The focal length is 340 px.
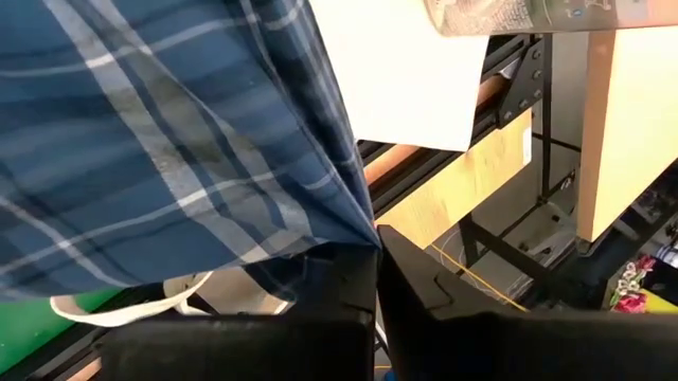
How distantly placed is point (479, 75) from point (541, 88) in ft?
0.352

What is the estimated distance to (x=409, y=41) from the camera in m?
0.229

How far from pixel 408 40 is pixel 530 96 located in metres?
0.169

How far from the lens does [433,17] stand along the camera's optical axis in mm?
228

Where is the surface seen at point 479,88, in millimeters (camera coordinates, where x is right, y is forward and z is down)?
(123, 300, -89)

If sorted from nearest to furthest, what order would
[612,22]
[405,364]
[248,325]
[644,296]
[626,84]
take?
[248,325] → [405,364] → [612,22] → [626,84] → [644,296]

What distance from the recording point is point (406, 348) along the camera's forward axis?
0.244 ft

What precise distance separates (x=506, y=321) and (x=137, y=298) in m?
0.238

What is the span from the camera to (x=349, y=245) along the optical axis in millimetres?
89

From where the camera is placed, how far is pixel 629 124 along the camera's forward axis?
452 mm

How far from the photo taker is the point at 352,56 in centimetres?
21.2

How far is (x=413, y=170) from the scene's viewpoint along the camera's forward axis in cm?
30.1

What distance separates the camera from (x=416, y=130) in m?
0.256

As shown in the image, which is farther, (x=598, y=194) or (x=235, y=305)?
(x=598, y=194)

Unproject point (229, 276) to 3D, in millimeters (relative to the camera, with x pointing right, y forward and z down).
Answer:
(-78, 248, 62)

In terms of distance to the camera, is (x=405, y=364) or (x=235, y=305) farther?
(x=235, y=305)

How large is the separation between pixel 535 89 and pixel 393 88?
0.177 meters

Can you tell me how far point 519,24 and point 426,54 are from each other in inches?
2.50

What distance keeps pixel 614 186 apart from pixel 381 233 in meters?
0.589

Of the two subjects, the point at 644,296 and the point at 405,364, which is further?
the point at 644,296

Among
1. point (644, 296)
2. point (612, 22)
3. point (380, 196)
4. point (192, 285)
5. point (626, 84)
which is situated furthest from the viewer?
point (644, 296)

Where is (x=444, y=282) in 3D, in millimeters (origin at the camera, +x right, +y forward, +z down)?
(21, 69, 18)

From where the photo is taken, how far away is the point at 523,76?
31.1 centimetres
